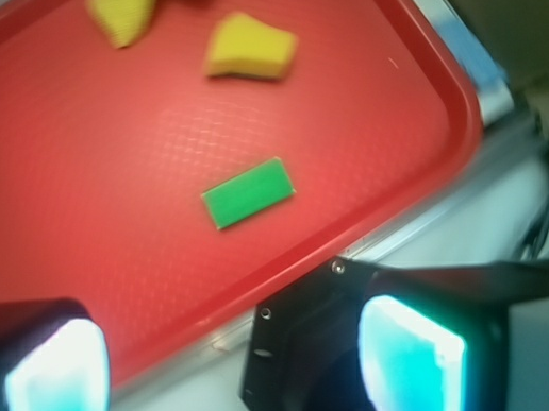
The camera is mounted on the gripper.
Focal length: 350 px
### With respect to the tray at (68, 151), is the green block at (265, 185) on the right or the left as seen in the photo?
right

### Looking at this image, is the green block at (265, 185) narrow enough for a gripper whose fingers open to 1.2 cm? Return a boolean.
false

